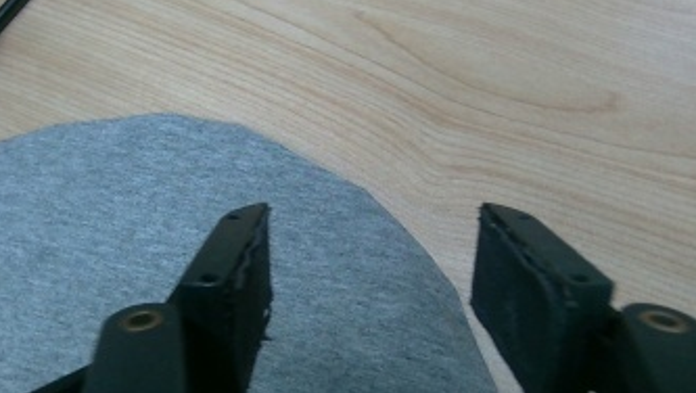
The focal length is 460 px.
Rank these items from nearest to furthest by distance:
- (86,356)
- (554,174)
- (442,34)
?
(86,356)
(554,174)
(442,34)

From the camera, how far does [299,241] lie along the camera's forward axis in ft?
0.448

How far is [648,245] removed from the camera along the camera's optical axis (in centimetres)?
13.9

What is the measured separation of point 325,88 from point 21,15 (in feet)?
0.421

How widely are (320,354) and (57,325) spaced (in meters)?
0.079

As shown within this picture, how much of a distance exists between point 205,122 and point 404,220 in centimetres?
7.3

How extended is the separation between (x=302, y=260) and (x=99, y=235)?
0.066 m

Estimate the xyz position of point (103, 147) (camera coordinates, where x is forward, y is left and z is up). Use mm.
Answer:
(150, 82, 16)

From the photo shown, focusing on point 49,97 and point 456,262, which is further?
point 49,97

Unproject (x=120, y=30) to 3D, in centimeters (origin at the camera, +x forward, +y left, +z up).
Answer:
(17.5, 8.8, 6.4)

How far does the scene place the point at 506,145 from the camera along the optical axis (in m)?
0.152

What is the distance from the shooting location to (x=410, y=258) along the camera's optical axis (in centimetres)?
13.3

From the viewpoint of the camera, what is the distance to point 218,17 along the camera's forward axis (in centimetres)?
17.5

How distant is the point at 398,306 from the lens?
0.425 feet

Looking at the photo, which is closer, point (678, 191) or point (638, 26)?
point (678, 191)

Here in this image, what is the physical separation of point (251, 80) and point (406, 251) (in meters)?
0.084

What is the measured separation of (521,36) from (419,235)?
3.33 inches

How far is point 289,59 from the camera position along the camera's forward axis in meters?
0.167

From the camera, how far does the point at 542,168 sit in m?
0.149

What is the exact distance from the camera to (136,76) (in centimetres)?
16.7

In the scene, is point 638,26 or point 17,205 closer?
point 17,205

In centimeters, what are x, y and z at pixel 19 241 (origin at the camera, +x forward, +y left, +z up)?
(14.0, 10.4, -1.4)

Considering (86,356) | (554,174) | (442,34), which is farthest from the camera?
(442,34)
